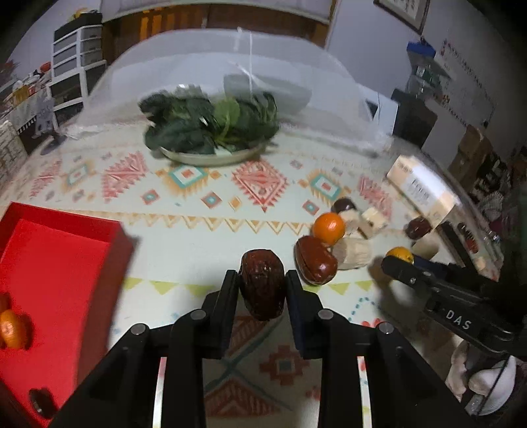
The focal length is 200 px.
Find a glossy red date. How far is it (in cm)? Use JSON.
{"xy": [315, 265], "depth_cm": 15.2}
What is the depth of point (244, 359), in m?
0.119
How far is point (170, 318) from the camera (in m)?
0.127
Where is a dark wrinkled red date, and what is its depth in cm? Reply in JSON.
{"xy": [263, 283], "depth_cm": 10.9}
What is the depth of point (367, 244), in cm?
17.2
